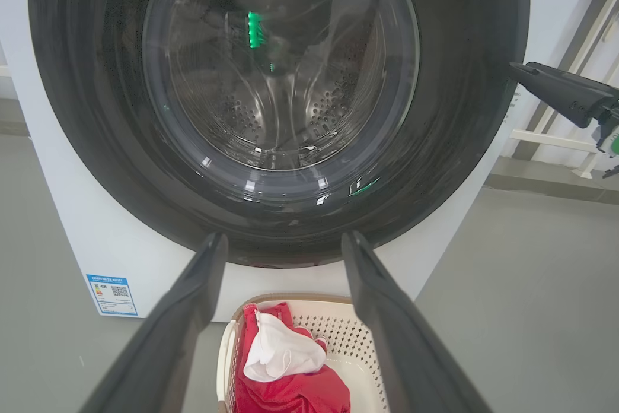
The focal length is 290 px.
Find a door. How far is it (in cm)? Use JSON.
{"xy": [82, 134], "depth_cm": 31.6}
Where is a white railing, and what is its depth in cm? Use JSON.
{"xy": [556, 141], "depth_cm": 138.1}
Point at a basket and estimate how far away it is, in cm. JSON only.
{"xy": [354, 336], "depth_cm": 55.2}
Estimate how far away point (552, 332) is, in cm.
69.7
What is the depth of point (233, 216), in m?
0.40
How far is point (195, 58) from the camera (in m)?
0.34
